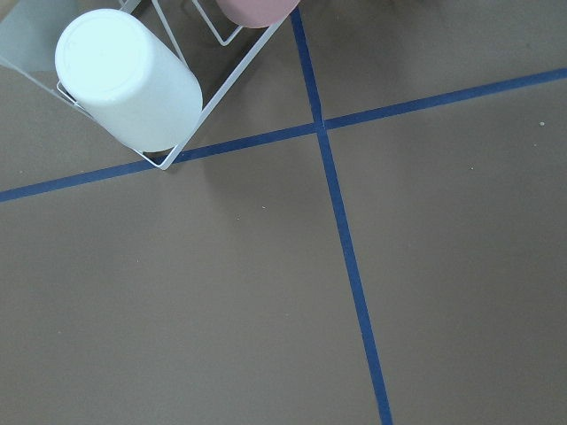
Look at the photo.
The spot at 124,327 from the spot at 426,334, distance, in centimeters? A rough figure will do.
27 cm
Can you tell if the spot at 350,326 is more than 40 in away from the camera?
no
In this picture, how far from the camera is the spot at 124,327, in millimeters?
379 mm
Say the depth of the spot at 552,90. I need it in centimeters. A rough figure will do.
38 cm
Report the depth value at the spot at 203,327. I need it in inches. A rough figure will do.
15 in
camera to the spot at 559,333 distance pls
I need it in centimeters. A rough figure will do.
36 cm
